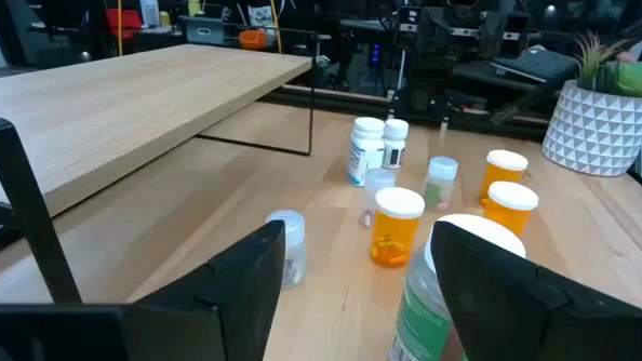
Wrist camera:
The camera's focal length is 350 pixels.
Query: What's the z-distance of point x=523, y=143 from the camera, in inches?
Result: 27.4 inches
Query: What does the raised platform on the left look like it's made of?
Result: It seems to have a wooden top on a black metal frame.
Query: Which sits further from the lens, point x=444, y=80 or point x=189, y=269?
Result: Point x=444, y=80
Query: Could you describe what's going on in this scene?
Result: A gripper with black fingers is over a wooden surface holding a group of bottles and small containers, some orange with white caps and some clear or white. A raised wooden platform with a black metal frame stands to the left, and a potted plant sits to the right. Dark equipment and assorted clutter fill the background.
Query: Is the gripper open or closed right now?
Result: It's open.
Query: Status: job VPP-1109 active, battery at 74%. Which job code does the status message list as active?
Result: VPP-1109
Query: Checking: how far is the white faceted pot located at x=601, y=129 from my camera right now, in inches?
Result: 21.5 inches
